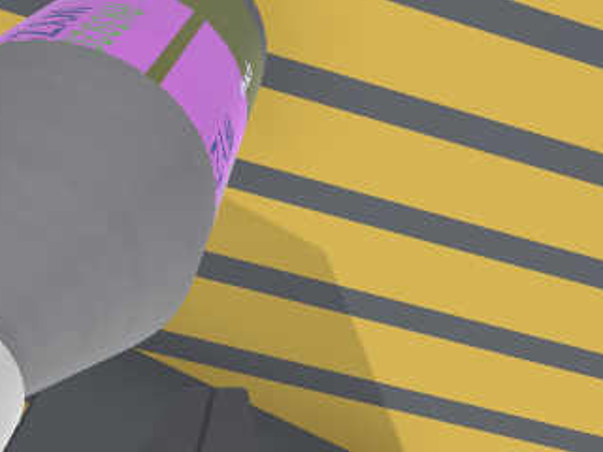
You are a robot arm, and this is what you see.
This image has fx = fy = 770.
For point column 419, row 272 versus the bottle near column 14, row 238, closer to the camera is the bottle near column 14, row 238.
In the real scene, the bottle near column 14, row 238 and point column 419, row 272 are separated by 8.1 inches, point to point.
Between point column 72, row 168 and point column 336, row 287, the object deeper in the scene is point column 336, row 287.
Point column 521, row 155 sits 10.9 inches from the camera.
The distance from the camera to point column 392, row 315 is 12.4 inches.
